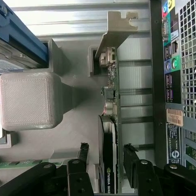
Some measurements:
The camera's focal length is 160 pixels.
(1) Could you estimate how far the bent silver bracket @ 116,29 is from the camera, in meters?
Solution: Somewhere near 0.097m.
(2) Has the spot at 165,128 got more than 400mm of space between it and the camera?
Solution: No
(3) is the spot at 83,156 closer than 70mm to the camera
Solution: No
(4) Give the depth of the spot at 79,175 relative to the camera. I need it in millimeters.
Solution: Roughly 88mm from the viewpoint.
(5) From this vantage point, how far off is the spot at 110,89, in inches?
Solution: Close to 5.9in.
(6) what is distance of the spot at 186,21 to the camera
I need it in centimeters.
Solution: Around 15.4cm.
